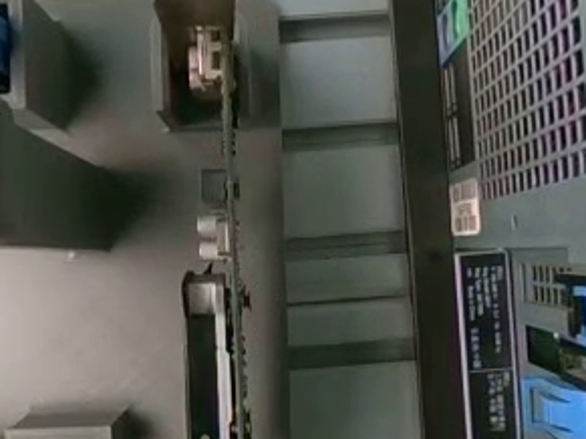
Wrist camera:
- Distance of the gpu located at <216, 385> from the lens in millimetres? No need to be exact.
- 209 millimeters.
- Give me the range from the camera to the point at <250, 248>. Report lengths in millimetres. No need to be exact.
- 285 millimeters.
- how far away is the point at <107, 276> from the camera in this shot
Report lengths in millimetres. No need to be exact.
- 285 millimeters.
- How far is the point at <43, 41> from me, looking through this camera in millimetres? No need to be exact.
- 265 millimeters.
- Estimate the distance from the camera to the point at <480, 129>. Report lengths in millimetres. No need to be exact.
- 230 millimeters.
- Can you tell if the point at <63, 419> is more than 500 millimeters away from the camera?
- No.
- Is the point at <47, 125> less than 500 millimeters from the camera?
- Yes.
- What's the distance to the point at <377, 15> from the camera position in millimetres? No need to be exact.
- 294 millimeters.
